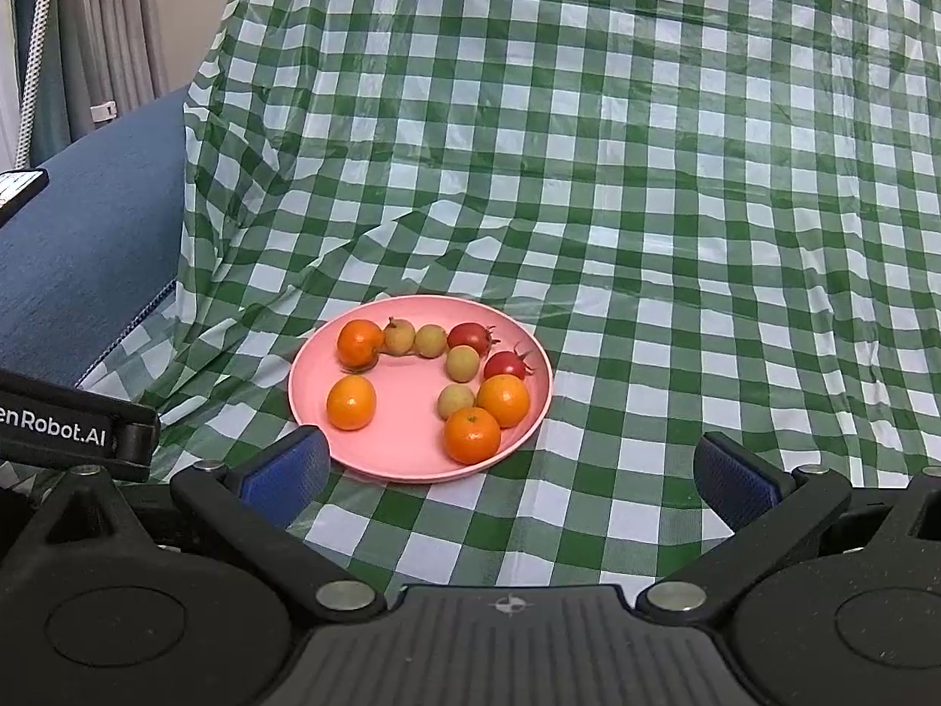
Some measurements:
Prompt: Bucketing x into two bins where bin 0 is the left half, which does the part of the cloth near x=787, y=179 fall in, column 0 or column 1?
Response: Column 1

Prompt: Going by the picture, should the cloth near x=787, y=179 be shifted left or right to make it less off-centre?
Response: Left

